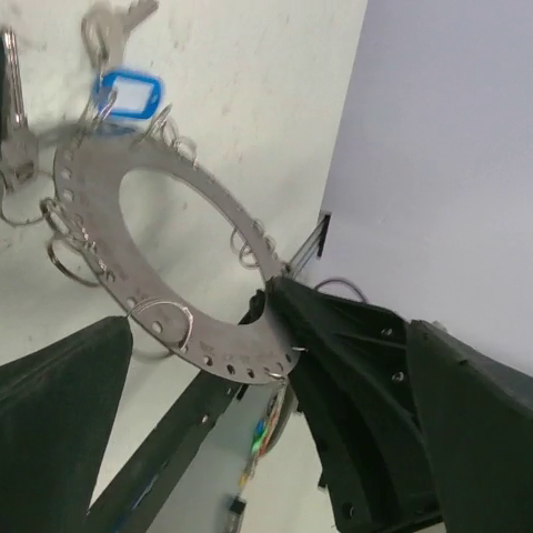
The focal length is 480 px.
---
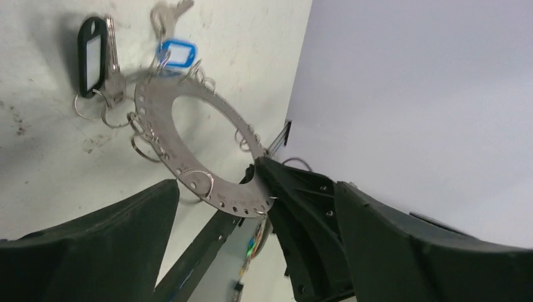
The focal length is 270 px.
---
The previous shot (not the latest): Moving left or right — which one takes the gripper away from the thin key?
right
